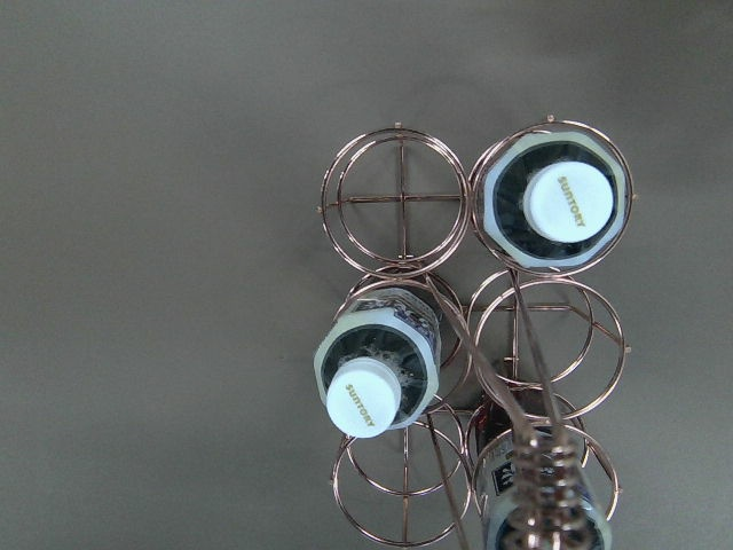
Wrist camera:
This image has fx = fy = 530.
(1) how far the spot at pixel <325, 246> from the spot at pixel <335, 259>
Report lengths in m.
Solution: Somewhere around 0.013 m.
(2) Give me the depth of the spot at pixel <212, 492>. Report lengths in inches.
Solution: Roughly 19.0 in from the viewpoint.
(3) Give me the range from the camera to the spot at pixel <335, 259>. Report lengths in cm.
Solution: It's 43.2 cm away.
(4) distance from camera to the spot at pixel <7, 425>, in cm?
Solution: The spot at pixel <7, 425> sits about 49.5 cm away.
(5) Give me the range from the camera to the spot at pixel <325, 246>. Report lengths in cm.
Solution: It's about 43.2 cm away.
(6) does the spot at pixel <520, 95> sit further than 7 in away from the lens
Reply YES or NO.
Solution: YES.
